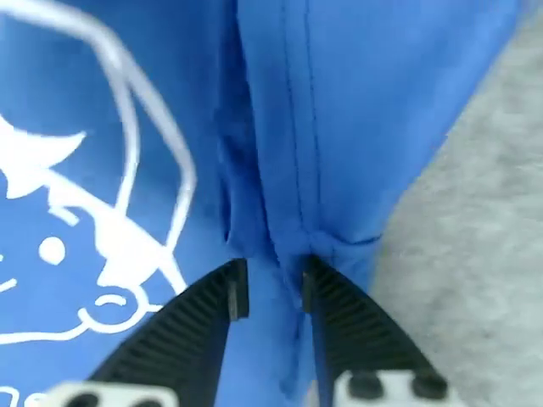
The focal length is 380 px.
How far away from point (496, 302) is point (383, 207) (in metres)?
0.069

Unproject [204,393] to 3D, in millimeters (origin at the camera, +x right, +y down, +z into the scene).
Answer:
(-16, 45, 91)

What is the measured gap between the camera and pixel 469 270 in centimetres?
15.2

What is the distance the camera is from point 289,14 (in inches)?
4.42

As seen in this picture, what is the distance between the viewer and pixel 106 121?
12.5cm

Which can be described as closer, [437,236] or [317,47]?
[317,47]

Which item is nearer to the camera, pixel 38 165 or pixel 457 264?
pixel 38 165

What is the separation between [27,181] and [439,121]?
0.139 meters

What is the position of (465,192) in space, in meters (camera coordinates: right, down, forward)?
(0.072, -0.004, 0.141)

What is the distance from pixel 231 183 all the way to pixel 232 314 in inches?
1.70

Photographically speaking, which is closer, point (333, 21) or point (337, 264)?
point (333, 21)

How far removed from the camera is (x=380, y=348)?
88mm

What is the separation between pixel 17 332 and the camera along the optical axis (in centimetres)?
14.8

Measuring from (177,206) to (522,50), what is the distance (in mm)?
126

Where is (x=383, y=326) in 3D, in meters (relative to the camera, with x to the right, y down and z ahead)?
(0.028, 0.030, 0.095)

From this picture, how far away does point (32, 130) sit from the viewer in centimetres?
12.4

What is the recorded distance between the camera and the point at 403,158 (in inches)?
5.01

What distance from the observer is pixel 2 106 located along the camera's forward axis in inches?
4.73

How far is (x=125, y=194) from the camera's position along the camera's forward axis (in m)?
0.134

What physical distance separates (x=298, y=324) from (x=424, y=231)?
0.199 ft

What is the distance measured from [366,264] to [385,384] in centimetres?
7.2
